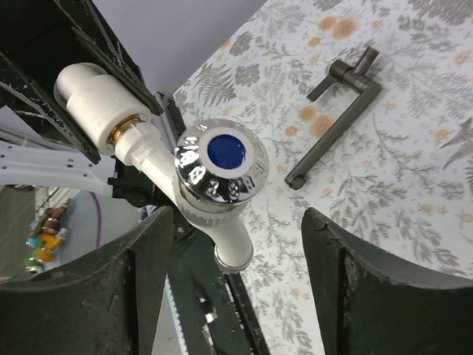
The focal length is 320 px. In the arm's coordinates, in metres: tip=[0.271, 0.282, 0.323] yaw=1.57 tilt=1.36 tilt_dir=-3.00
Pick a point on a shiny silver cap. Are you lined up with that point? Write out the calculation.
Shiny silver cap: at (221, 163)
Where the gripper would land if it went straight down: (236, 214)
Offset right in the image ≈ 0.016 m (measured in the arm's xy plane; from this camera angle, the point appears left of the landing spot)
Offset up in the image ≈ 0.009 m
Image right, in the arm's axes = (cos(yaw), sin(yaw)) = (cos(1.57), sin(1.57)) = (0.001, 1.000)
Image up, in the arm's axes = (-sin(yaw), cos(yaw)) = (-1.000, 0.001)
Move = offset right × image right + offset up × image up = 0.016 × (0.001, 1.000) + 0.009 × (-1.000, 0.001) = (-0.009, 0.016) m
Target = tip + move = (0.271, 0.282) + (-0.009, 0.016) = (0.262, 0.298) m
Distance to move = √((-0.009)² + 0.016²) = 0.018 m
Lined up (within 0.02 m)? 0.018 < 0.02, so yes
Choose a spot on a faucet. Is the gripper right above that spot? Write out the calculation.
Faucet: at (348, 75)
Where the gripper would land if it went straight down: (236, 214)
Offset right in the image ≈ 0.015 m
Offset up in the image ≈ 0.286 m
Image right, in the arm's axes = (cos(yaw), sin(yaw)) = (cos(1.57), sin(1.57)) = (0.001, 1.000)
Image up, in the arm's axes = (-sin(yaw), cos(yaw)) = (-1.000, 0.001)
Move = offset right × image right + offset up × image up = 0.015 × (0.001, 1.000) + 0.286 × (-1.000, 0.001) = (-0.286, 0.015) m
Target = tip + move = (0.271, 0.282) + (-0.286, 0.015) = (-0.015, 0.297) m
Distance to move = √((-0.286)² + 0.015²) = 0.286 m
Lined up (within 0.02 m)? 0.286 ≥ 0.02, so no
